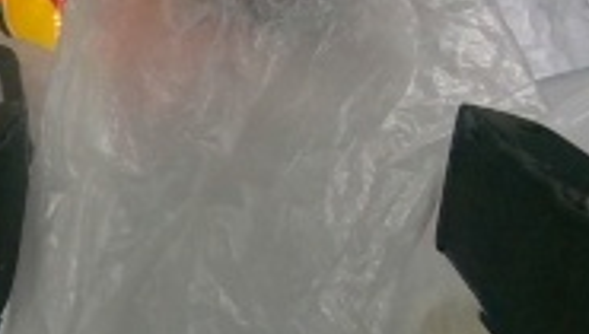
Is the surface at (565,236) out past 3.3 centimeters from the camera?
yes
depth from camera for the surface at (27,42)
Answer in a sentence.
That's 15.9 centimeters.
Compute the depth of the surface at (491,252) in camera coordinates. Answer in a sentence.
The camera is 9.5 centimeters from the surface at (491,252).
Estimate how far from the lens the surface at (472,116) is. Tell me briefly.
Close to 9.9 centimeters.
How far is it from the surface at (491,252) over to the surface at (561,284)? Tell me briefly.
1.4 centimeters or so.
